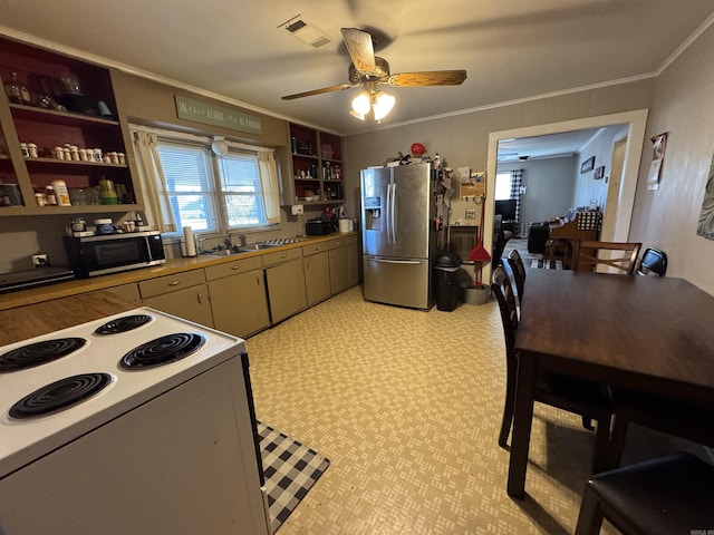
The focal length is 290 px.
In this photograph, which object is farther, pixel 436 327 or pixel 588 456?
pixel 436 327

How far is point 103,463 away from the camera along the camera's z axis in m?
0.63

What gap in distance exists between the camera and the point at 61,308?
1.51 m

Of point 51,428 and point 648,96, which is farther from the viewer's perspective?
point 648,96

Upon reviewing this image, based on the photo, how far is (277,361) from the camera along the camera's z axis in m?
2.46

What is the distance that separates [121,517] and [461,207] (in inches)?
152

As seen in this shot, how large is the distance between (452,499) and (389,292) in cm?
242

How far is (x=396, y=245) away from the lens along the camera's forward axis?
3416mm

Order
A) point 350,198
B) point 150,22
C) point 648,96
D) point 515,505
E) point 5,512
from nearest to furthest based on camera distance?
point 5,512 < point 515,505 < point 150,22 < point 648,96 < point 350,198

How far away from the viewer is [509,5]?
162 centimetres

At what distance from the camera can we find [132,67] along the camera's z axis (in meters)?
2.13

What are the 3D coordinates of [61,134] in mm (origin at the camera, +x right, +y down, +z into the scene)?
(-2110, -953, 2039)

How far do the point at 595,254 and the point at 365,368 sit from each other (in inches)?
98.1

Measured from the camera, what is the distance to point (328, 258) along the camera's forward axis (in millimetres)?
3846

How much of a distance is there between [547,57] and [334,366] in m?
3.00

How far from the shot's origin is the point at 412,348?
2.59 metres

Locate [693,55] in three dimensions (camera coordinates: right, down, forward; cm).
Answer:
(235, -149, 200)

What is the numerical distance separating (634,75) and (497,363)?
294 centimetres

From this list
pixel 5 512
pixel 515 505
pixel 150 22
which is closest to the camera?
pixel 5 512

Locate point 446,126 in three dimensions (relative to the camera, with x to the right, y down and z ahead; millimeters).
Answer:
(1145, -1799, 3635)

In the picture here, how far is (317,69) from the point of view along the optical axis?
90.5 inches

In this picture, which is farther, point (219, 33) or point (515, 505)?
point (219, 33)

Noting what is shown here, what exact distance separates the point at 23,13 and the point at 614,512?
3.29m
